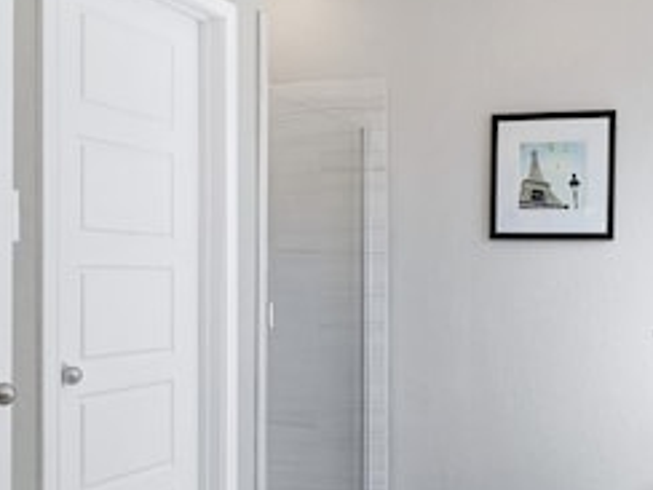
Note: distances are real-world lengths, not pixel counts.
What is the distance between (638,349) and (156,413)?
187cm

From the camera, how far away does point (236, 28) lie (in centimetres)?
300

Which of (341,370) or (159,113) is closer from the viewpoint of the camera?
(159,113)

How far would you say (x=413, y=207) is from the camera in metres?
3.83

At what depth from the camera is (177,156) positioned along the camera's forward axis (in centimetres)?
287

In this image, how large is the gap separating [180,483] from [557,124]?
2028mm

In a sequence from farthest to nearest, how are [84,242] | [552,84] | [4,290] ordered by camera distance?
1. [552,84]
2. [84,242]
3. [4,290]

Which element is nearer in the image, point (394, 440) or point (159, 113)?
point (159, 113)

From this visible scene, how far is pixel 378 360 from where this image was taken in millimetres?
3877

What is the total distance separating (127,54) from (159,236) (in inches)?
21.4

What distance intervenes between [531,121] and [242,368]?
1.59m

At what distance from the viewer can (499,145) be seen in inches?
142

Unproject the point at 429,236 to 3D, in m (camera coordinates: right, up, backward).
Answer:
(0.47, 0.04, -3.79)

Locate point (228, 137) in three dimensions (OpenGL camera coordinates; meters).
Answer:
(-0.29, 0.35, -2.93)

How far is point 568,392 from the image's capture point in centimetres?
345

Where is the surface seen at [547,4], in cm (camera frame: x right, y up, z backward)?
(95, 105, -355)

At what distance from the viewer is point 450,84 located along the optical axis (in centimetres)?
375

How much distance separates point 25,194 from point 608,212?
2180 mm

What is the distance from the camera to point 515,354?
358 centimetres

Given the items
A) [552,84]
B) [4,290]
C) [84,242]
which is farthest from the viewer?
[552,84]

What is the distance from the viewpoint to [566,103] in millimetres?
3496

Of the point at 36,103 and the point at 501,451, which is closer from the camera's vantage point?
the point at 36,103

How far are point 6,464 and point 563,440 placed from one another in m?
2.20
